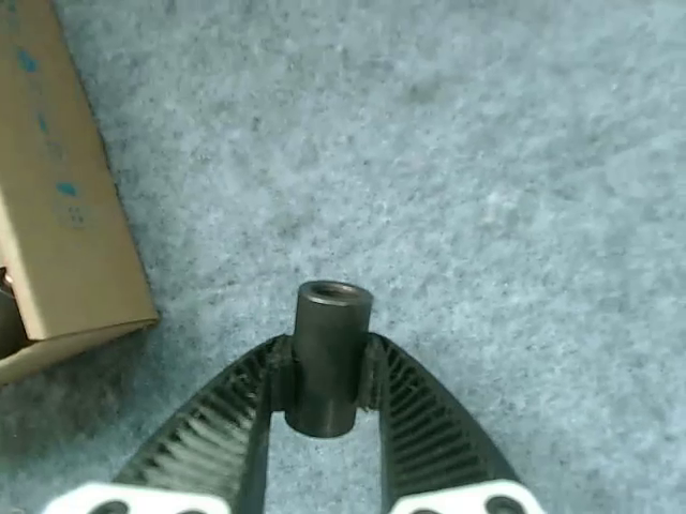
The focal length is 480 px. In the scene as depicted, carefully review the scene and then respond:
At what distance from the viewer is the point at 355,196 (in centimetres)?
15.7

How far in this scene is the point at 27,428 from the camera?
0.184 metres

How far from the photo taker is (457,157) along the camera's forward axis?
151mm

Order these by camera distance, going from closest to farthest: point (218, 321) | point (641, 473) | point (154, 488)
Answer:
point (154, 488) < point (641, 473) < point (218, 321)

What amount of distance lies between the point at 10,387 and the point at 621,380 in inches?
8.46

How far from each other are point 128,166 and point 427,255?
11.2 cm

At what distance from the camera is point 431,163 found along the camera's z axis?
152 mm

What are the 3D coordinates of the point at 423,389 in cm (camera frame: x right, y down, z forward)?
(1.5, 2.8, 10.4)

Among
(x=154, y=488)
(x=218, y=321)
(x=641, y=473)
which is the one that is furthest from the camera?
(x=218, y=321)

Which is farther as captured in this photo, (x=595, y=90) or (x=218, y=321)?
(x=218, y=321)

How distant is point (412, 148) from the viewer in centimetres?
15.3

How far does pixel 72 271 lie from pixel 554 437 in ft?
0.490

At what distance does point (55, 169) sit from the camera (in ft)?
0.490

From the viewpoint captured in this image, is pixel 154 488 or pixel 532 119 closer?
pixel 154 488

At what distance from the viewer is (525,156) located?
146 millimetres

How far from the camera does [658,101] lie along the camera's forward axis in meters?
0.139

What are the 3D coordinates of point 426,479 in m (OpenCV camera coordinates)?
(0.012, 0.037, 0.080)

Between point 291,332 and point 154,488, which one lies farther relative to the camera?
point 291,332

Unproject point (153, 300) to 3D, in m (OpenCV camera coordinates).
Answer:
(-0.072, 0.015, 0.172)

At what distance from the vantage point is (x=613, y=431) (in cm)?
14.0

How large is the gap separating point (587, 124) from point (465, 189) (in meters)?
0.039

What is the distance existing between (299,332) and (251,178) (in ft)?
0.237
